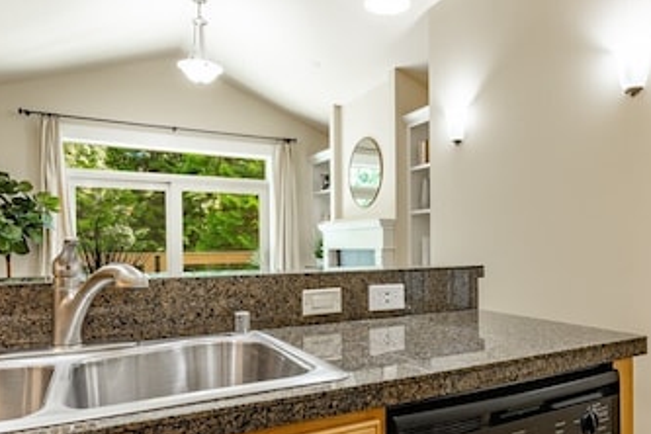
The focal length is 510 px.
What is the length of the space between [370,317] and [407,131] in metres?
3.20

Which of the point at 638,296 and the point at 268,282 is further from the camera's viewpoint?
the point at 638,296

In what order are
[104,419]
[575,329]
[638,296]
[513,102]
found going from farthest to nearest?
[513,102]
[638,296]
[575,329]
[104,419]

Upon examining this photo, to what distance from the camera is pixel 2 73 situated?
186 inches

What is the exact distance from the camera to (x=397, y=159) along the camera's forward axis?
448 cm

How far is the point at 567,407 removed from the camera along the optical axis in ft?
3.25

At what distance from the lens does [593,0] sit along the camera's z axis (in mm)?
2527

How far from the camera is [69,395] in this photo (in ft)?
3.49

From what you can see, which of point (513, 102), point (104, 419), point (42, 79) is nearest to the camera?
point (104, 419)

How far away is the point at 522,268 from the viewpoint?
9.55 ft

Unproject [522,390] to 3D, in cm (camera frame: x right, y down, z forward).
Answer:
(41, 36, 99)

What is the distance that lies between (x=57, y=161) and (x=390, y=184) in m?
3.00

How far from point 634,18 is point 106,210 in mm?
4700

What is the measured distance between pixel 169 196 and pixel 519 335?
4.83m

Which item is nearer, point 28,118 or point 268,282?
point 268,282

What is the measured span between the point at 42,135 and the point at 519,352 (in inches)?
199

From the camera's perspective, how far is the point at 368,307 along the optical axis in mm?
1548

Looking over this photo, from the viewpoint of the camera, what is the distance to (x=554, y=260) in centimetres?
270

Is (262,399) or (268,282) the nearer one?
(262,399)

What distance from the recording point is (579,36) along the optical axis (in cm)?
260

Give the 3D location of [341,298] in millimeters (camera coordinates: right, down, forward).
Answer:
(57, 245, 1515)

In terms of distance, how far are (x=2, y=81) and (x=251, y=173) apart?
7.59 feet

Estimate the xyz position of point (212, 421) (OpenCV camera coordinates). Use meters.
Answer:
(-0.16, 0.30, 0.75)
